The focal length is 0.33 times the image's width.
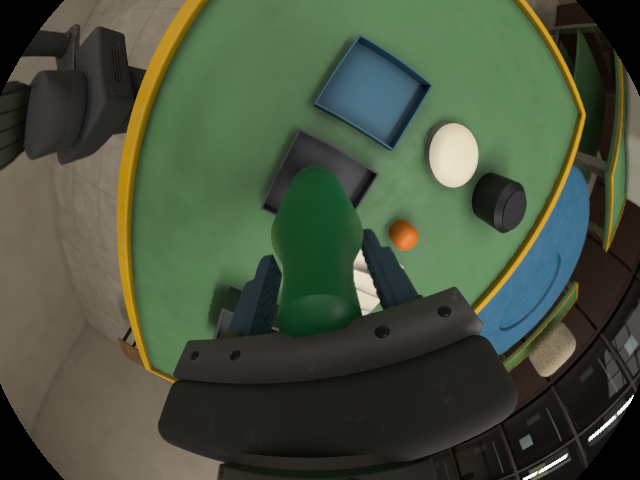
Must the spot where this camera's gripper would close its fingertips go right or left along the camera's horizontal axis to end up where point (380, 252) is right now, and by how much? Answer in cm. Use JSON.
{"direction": "right", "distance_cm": 3.5}

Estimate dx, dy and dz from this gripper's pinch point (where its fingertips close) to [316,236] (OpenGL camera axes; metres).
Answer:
(0.000, 0.012, 0.062)

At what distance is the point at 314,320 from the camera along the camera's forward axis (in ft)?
0.20

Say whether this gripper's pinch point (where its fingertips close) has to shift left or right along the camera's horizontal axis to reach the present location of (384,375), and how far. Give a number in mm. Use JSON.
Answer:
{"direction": "right", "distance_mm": 18}

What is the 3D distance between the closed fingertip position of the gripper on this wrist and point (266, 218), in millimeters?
131

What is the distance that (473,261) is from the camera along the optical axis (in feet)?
1.05

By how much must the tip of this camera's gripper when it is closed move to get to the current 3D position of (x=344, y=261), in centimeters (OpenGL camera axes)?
(1.1, 0.1, 6.9)

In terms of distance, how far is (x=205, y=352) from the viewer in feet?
0.22

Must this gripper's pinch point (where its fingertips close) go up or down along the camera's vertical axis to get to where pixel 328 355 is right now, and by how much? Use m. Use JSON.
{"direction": "down", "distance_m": 0.024}

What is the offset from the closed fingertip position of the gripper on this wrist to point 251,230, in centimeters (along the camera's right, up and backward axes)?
(-8.8, 2.3, -11.3)

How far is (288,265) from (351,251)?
0.03 metres

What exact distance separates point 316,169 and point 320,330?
0.16 meters

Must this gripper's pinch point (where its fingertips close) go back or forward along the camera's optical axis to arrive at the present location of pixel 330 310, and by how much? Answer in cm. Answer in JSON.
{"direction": "back", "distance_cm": 9.3}

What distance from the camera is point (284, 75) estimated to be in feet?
0.59

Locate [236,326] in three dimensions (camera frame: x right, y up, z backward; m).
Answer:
(-0.041, -0.043, -0.093)

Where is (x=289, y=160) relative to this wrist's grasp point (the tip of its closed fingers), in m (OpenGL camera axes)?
(-0.033, 0.100, -0.072)

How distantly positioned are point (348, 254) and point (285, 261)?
2.8 cm

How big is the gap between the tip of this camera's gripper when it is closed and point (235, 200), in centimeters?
15.1

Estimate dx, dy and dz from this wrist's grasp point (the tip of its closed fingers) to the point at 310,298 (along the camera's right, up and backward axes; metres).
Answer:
(-0.001, -0.007, 0.092)

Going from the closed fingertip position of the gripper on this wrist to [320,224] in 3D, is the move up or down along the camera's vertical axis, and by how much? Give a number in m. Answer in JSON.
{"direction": "up", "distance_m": 0.017}
